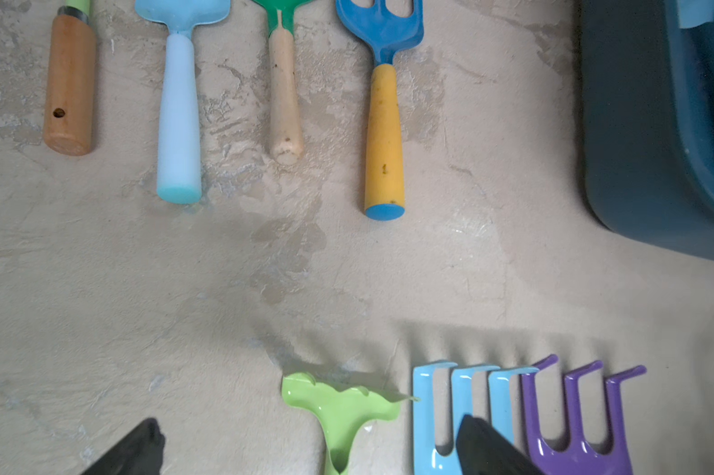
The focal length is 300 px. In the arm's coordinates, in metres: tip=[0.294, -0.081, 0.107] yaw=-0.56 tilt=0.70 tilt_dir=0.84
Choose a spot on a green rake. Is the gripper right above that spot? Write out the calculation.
Green rake: at (341, 407)
Where the gripper would land: (297, 388)
Gap right in the image ≈ 0.026 m
Gap up in the image ≈ -0.011 m
Image right, in the arm's axes = (cos(yaw), sin(yaw)) = (cos(-0.56), sin(-0.56)) = (0.847, -0.531)
Image up, in the arm's axes = (-sin(yaw), cos(yaw)) = (0.531, 0.847)
Move = gap right × image right + gap up × image up = 0.026 × (0.847, -0.531) + (-0.011) × (0.531, 0.847) = (0.016, -0.023) m
Goal = tip + move = (0.294, -0.081) + (0.016, -0.023) = (0.310, -0.104) m
Distance to move = √(0.016² + (-0.023)²) = 0.028 m
Lined up (within 0.02 m)? 0.028 ≥ 0.02, so no
